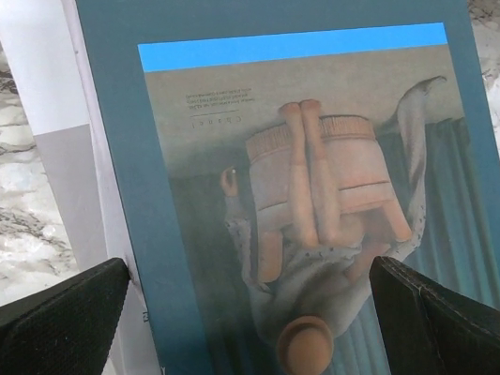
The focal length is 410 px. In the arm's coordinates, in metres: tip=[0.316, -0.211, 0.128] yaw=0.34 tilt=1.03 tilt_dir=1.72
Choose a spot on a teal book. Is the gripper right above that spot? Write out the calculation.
Teal book: pixel (290, 102)
Spot straight below the gripper: (247, 265)
Error right in the image: about 0.017 m
Error up in the image: about 0.064 m
Image right, in the arm's axes = (cos(yaw), sin(yaw)) = (cos(0.34), sin(0.34)) = (0.943, 0.333)
Image up, in the arm's axes = (-sin(yaw), cos(yaw)) = (-0.333, 0.943)
Move = error right * image right + error up * image up = 0.017 * (0.943, 0.333) + 0.064 * (-0.333, 0.943) = (-0.005, 0.066) m
Goal = tip + move = (0.316, -0.211) + (-0.005, 0.066) = (0.311, -0.145) m
Distance to move = sqrt((-0.005)^2 + 0.066^2) = 0.066 m
Lined up (within 0.02 m)? 0.066 >= 0.02, so no
